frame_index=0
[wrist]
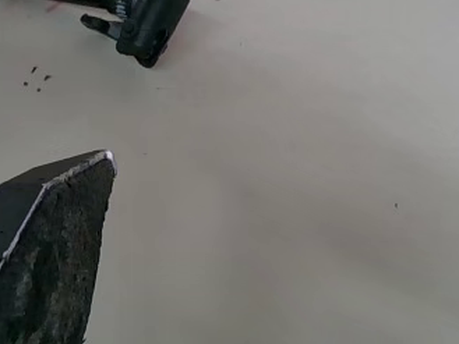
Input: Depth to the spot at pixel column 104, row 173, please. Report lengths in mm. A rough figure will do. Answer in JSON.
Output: {"result_mm": 97}
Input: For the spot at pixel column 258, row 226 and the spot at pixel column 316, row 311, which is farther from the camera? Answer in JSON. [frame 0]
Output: {"result": "spot at pixel column 258, row 226"}
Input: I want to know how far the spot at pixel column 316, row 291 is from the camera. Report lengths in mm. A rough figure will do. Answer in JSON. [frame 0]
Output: {"result_mm": 135}
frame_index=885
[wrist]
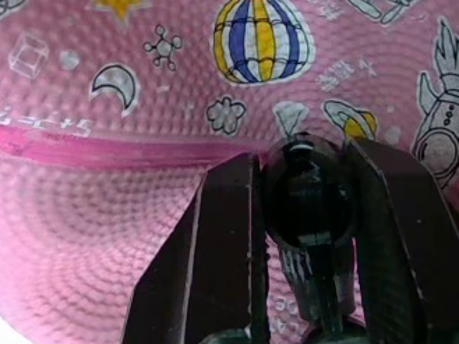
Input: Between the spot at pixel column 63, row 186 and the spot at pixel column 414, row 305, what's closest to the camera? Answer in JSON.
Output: {"result": "spot at pixel column 414, row 305"}
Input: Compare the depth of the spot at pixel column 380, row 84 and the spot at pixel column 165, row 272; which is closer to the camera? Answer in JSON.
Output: {"result": "spot at pixel column 165, row 272"}
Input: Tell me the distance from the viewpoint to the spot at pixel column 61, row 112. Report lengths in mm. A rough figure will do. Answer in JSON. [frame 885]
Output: {"result_mm": 78}
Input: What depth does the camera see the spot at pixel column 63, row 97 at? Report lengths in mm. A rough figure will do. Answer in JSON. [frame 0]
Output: {"result_mm": 199}
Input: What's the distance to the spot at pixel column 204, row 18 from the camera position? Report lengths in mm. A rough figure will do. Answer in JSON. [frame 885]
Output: {"result_mm": 90}
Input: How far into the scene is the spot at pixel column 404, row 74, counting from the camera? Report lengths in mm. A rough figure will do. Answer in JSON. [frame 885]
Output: {"result_mm": 92}
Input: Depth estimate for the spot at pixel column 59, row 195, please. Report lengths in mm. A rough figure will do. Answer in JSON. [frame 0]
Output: {"result_mm": 77}
